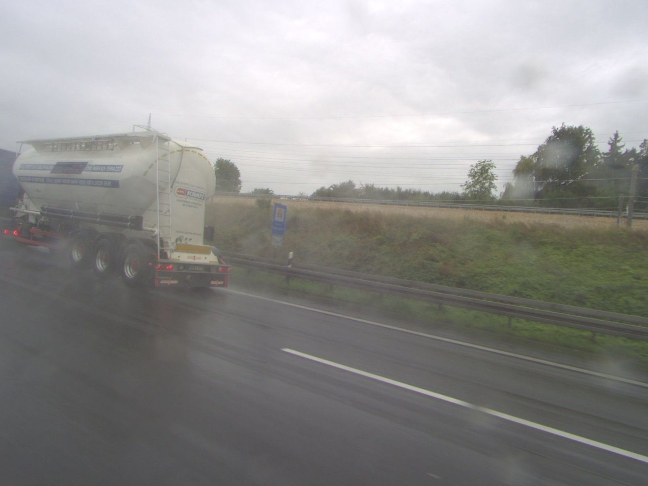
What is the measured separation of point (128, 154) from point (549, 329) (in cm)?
1214

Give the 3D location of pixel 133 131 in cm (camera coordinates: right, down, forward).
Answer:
(-423, -237, 917)

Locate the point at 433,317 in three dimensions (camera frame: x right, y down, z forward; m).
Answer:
(3.17, 2.08, 11.35)

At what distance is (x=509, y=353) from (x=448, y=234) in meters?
11.8

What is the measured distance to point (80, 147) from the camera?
40.7 feet

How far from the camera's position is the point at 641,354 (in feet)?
28.9

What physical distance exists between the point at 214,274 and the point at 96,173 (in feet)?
14.5

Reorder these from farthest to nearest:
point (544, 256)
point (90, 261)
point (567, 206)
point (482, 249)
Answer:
point (567, 206) → point (482, 249) → point (544, 256) → point (90, 261)

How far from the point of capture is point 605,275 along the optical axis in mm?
13222

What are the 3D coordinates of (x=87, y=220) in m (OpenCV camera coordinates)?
(-6.77, -0.62, 11.81)

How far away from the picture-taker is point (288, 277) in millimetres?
16462

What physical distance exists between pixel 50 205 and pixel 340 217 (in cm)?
1294

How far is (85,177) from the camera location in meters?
11.4

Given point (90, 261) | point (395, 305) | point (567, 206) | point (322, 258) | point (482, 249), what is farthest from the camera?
point (567, 206)

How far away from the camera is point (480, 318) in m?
11.4

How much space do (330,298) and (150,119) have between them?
7.40 meters

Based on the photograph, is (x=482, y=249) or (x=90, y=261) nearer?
(x=90, y=261)

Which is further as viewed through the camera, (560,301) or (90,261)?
(560,301)

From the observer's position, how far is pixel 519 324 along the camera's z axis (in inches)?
447

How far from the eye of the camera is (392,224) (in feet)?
68.3

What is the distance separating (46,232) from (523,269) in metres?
16.0

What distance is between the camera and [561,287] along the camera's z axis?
42.3ft

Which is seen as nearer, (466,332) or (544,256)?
(466,332)
